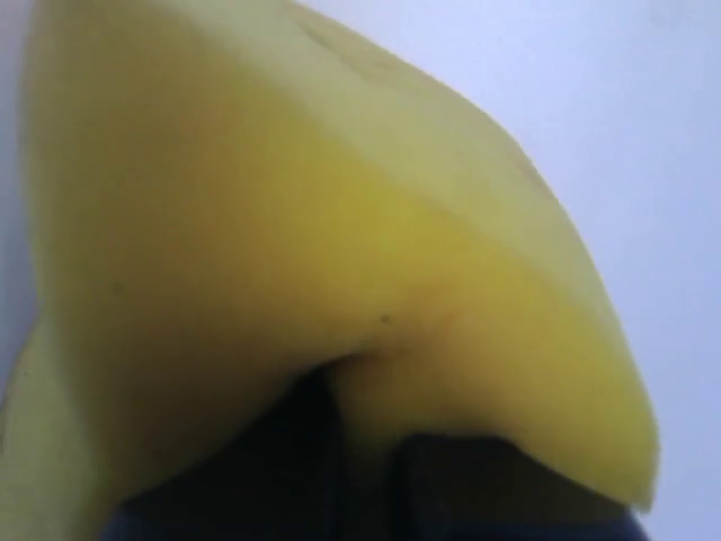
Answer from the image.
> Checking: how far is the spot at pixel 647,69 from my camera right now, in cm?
Roughly 13.2 centimetres from the viewpoint.
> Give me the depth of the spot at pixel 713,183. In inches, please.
Depth: 5.7 inches.
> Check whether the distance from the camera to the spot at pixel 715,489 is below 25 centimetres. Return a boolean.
true
